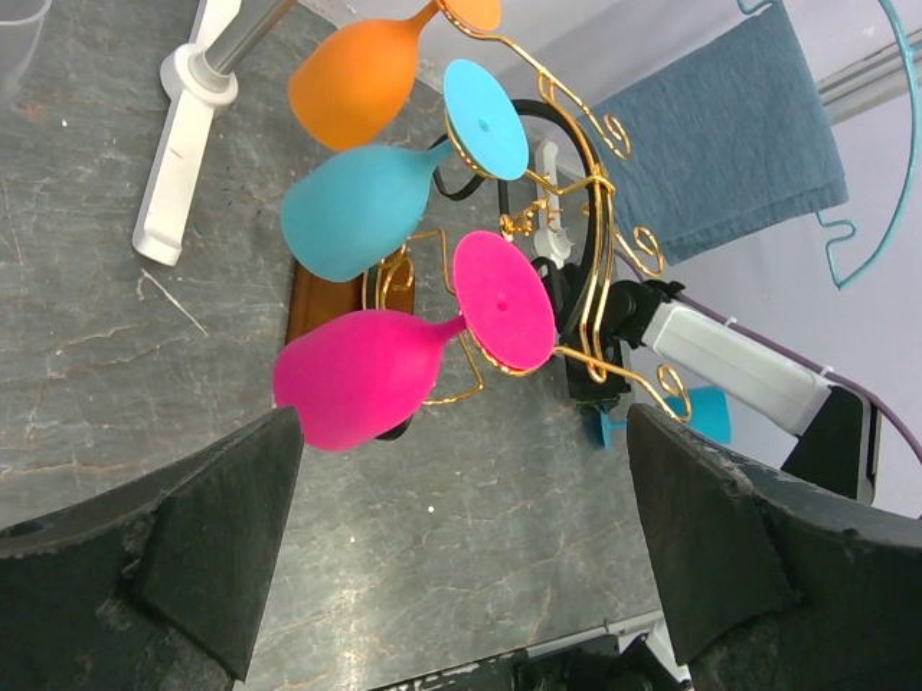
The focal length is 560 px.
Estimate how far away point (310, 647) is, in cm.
45.1
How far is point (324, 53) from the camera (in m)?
0.42
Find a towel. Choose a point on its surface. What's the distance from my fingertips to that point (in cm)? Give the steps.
Where the fingertips would meet: pixel (460, 417), depth ~ 14.9 cm
Towel: pixel (728, 128), depth ~ 59.3 cm
Ahead = object depth - fingertip depth = 59.3 - 14.9 = 44.4 cm
Right of the fingertips ~ 27.7 cm
Down from the fingertips ~ -24.9 cm
Total distance = sqrt(ahead**2 + right**2 + down**2) = sqrt(44.4**2 + 27.7**2 + (-24.9)**2) = 58.0 cm
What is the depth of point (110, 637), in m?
0.07
